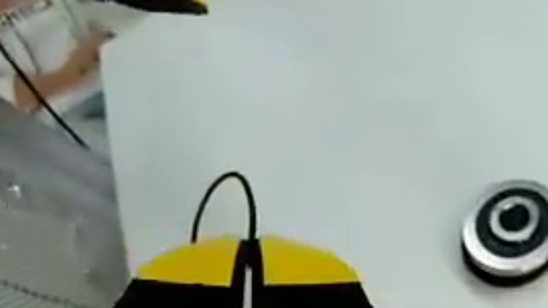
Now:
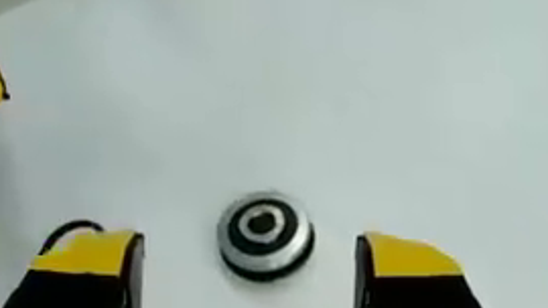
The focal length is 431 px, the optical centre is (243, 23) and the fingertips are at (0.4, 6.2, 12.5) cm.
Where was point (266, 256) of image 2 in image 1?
[521, 257]
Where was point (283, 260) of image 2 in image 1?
[539, 259]
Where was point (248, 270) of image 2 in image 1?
[498, 275]
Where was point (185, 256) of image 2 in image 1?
[418, 268]
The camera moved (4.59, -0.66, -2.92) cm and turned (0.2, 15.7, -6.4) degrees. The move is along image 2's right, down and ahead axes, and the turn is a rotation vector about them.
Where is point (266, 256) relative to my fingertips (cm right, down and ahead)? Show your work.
In image 1: (521, 257)
Lens distortion: too large to triangulate
Estimated depth ~ 15.9 cm
Right of the camera ~ 1.0 cm
Down from the camera ~ 9.6 cm
Offset = (right, down, depth) - fingertips = (1.0, 9.6, 15.9) - (0.4, 6.2, 12.5) = (0.6, 3.4, 3.4) cm
Between the fingers? no
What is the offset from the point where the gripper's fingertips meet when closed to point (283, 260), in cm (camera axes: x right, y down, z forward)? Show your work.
In image 1: (539, 259)
Lens distortion: too large to triangulate
Estimated depth ~ 15.8 cm
Right of the camera ~ 1.7 cm
Down from the camera ~ 9.8 cm
Offset = (right, down, depth) - fingertips = (1.7, 9.8, 15.8) - (0.4, 6.2, 12.5) = (1.3, 3.6, 3.3) cm
Between the fingers? no
